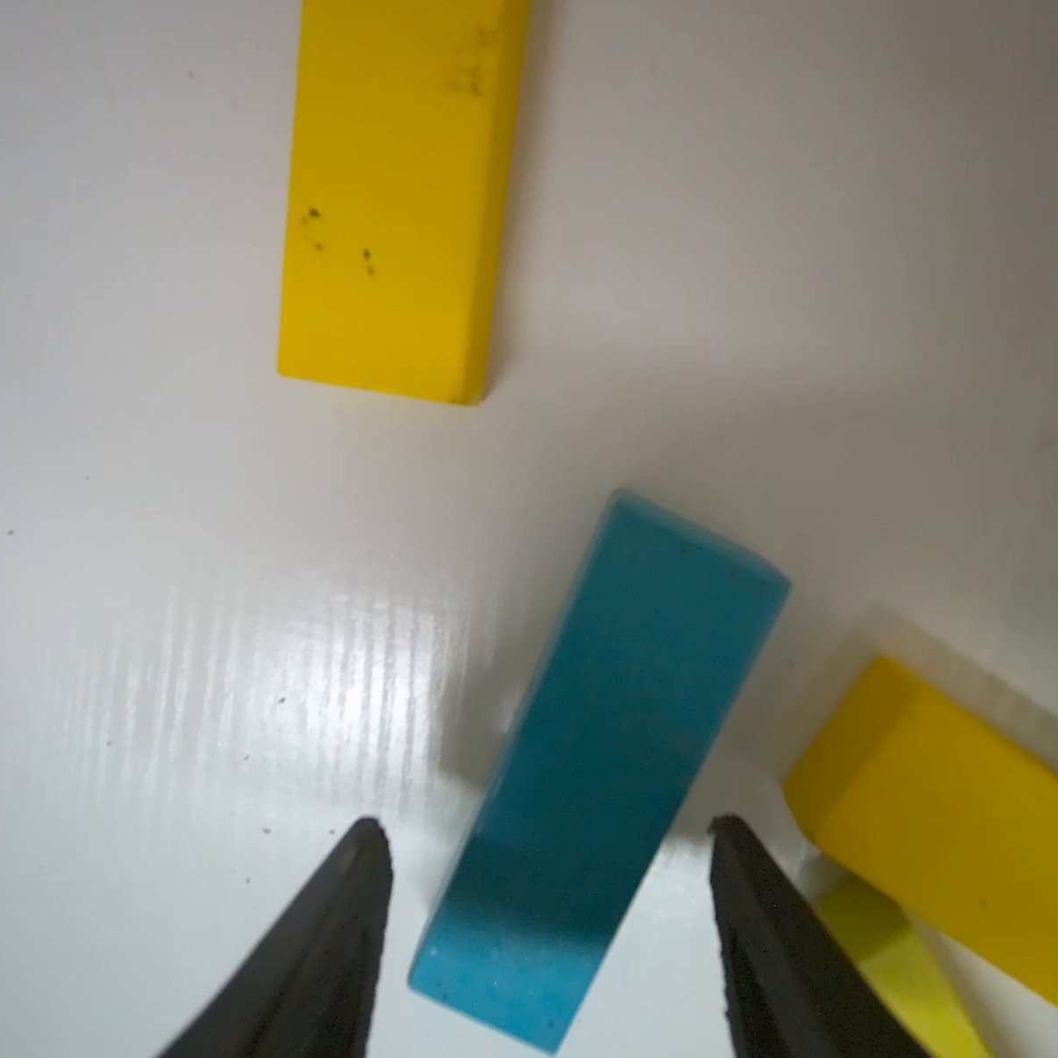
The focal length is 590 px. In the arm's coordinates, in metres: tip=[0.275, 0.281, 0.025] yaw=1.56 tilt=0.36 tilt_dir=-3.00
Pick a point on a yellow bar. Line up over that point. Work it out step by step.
Yellow bar: pixel (918, 795)
Spot straight below the gripper: (544, 829)
Offset right in the image: about 0.061 m
Offset up in the image: about 0.008 m
Image right, in the arm's axes = (cos(yaw), sin(yaw)) = (cos(1.56), sin(1.56)) = (0.011, 1.000)
Image up, in the arm's axes = (-sin(yaw), cos(yaw)) = (-1.000, 0.011)
Move = offset right * image right + offset up * image up = 0.061 * (0.011, 1.000) + 0.008 * (-1.000, 0.011) = (-0.007, 0.061) m
Goal = tip + move = (0.275, 0.281) + (-0.007, 0.061) = (0.268, 0.342) m
Length of the move = sqrt((-0.007)^2 + 0.061^2) = 0.061 m
Lined up to begin with (within 0.02 m)? 0.061 >= 0.02, so no
